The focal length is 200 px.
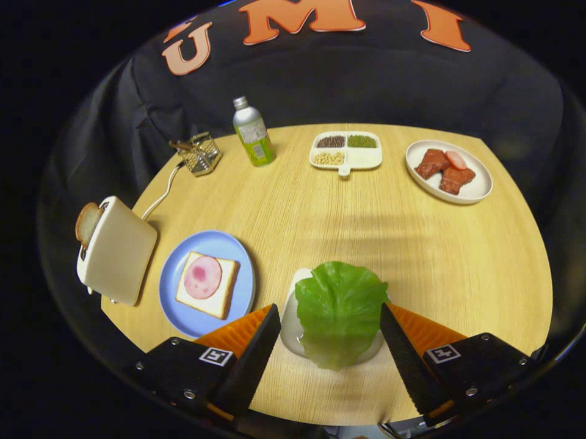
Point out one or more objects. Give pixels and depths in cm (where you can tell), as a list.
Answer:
- cream toaster (118, 250)
- small wire basket (201, 153)
- small white tray (292, 325): 22.7 cm
- green lettuce leaf (339, 311)
- round wooden table (361, 225): 29.8 cm
- blue plate (173, 286): 29.9 cm

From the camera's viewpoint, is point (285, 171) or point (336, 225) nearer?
point (336, 225)

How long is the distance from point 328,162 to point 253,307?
335 mm

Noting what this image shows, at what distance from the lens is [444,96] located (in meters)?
0.353

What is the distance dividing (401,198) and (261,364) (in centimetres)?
33.3

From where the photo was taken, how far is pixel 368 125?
0.508 meters

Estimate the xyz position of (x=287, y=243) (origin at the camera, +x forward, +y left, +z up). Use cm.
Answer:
(31.5, 0.9, -4.3)

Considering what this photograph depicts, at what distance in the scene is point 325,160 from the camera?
40.3 cm

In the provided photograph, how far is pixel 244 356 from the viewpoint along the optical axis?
0.242 feet

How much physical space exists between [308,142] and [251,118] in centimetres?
18.7

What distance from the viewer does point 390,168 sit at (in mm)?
355

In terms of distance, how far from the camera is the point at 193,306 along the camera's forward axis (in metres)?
0.254

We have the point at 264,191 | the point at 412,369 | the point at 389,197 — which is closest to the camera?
the point at 412,369

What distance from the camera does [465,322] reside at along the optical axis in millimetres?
158

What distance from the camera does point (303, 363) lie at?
0.640 ft

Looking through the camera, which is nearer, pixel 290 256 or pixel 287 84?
pixel 290 256

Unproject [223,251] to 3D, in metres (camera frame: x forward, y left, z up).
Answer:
(0.323, 0.119, -0.060)

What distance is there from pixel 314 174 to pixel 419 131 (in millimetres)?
377
